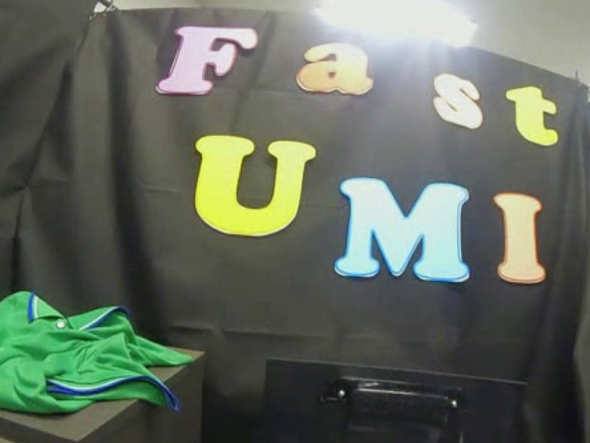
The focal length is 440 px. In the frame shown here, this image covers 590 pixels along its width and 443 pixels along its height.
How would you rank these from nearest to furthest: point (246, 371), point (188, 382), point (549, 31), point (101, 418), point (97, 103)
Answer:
1. point (101, 418)
2. point (188, 382)
3. point (246, 371)
4. point (97, 103)
5. point (549, 31)

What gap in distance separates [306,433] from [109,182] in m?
0.911

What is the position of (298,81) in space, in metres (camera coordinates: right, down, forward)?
(0.000, -0.485, 1.250)

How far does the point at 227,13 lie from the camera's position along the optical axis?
1304mm

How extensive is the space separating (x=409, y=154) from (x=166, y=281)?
75.8 cm

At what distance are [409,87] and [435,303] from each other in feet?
2.464

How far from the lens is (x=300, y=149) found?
119.1cm

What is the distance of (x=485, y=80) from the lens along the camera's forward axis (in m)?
1.291

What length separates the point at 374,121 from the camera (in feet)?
3.975

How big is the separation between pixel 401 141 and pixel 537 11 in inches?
75.26

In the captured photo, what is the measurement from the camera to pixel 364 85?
1.252m

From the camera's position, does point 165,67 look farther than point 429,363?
Yes

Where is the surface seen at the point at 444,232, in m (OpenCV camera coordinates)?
(0.397, 0.023, 1.120)

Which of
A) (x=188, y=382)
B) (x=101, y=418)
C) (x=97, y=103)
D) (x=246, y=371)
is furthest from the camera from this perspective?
(x=97, y=103)

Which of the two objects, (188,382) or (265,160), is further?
(265,160)

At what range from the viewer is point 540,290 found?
1084mm

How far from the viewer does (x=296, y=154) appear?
118.7 cm

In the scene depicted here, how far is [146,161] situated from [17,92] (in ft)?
1.554

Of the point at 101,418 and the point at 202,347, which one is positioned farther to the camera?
the point at 202,347

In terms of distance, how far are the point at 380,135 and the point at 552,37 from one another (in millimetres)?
1986

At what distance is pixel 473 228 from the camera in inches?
44.32

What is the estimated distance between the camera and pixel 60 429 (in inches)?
9.28

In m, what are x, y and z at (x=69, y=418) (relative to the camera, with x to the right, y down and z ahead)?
(-0.169, 0.150, 0.253)
